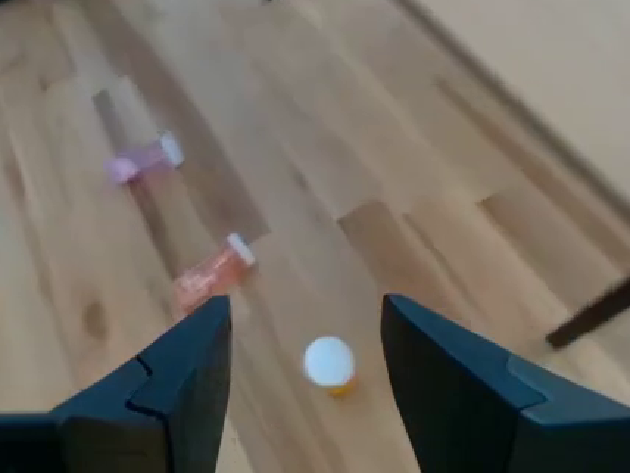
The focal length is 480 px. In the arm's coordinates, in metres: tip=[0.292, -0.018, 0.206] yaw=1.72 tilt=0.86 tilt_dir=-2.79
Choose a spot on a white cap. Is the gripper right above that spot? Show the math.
White cap: pixel (328, 363)
Where the gripper would land: (363, 419)
Offset right in the image ≈ -0.013 m
Offset up in the image ≈ 0.022 m
Image right, in the arm's axes = (cos(yaw), sin(yaw)) = (cos(1.72), sin(1.72)) = (-0.149, 0.989)
Image up, in the arm's axes = (-sin(yaw), cos(yaw)) = (-0.989, -0.149)
Move = offset right × image right + offset up × image up = -0.013 × (-0.149, 0.989) + 0.022 × (-0.989, -0.149) = (-0.020, -0.016) m
New position = tip + move = (0.292, -0.018) + (-0.020, -0.016) = (0.272, -0.034) m
Distance to move = √((-0.020)² + (-0.016)²) = 0.026 m
Lined up (within 0.02 m)? 0.026 ≥ 0.02, so no
